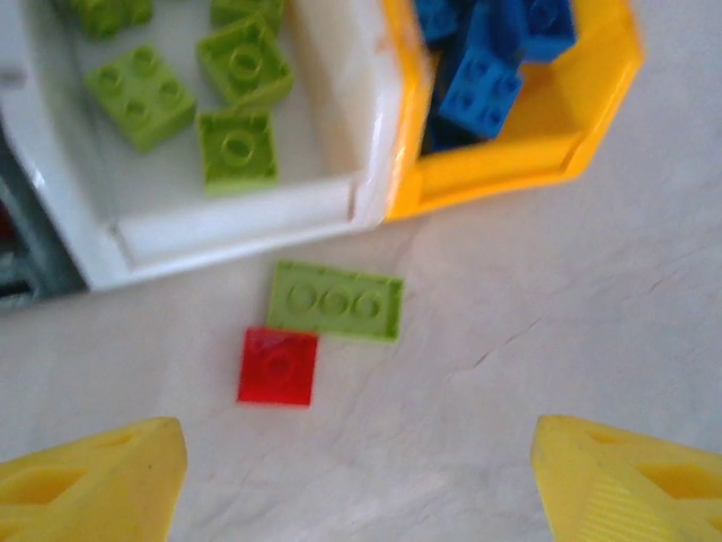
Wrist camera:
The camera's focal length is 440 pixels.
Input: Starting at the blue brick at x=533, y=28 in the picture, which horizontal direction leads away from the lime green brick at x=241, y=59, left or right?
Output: right
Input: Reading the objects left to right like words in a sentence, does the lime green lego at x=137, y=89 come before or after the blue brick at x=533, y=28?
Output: before
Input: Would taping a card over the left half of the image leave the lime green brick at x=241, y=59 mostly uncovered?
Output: no
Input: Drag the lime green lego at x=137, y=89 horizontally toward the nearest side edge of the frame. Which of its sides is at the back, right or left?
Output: right
